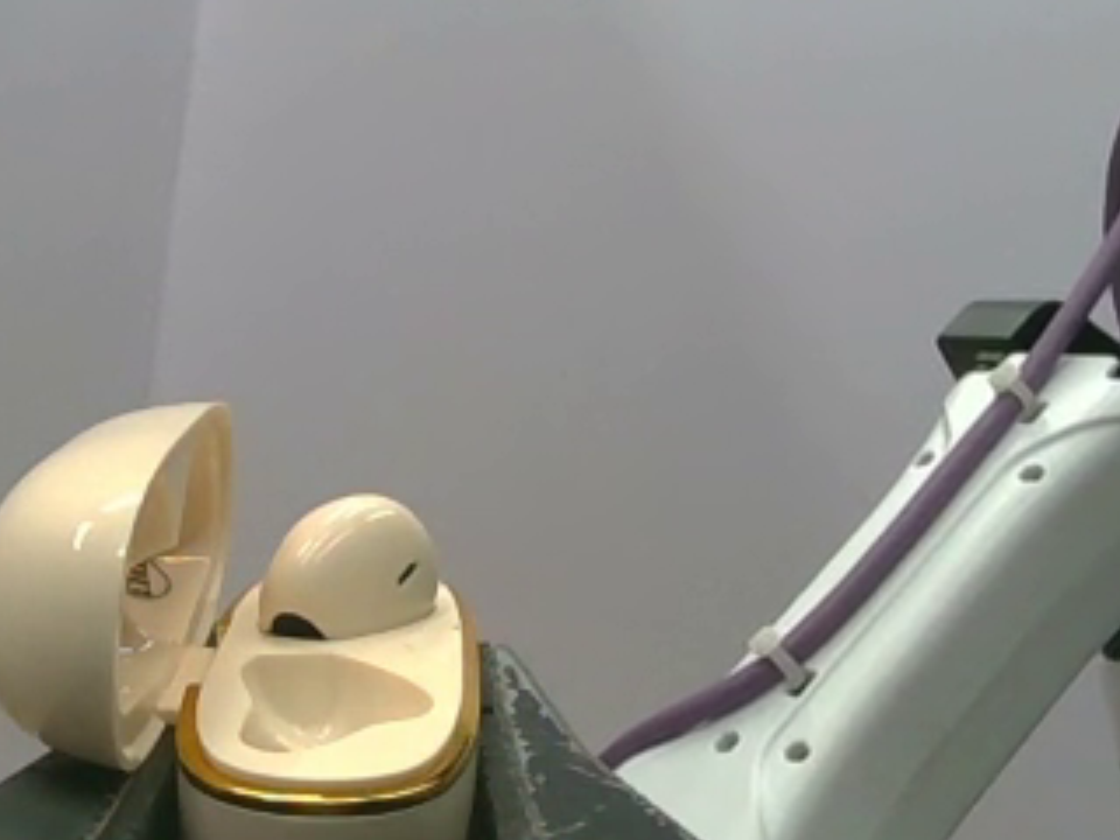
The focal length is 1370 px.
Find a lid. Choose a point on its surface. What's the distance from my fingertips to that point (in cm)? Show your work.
Where the fingertips would meet: at (345, 688), depth ≈ 14.8 cm
Lid: at (99, 572), depth ≈ 10.2 cm
Forward = object depth - fingertip depth = 10.2 - 14.8 = -4.6 cm
Right of the fingertips ≈ -1.6 cm
Down from the fingertips ≈ -1.6 cm
Straight-line distance = √(forward² + right² + down²) = √((-4.6)² + (-1.6)² + (-1.6)²) = 5.1 cm
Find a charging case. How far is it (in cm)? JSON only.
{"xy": [323, 750], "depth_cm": 10.9}
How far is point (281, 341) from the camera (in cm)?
100.9
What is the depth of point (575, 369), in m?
0.889
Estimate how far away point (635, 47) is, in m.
0.874
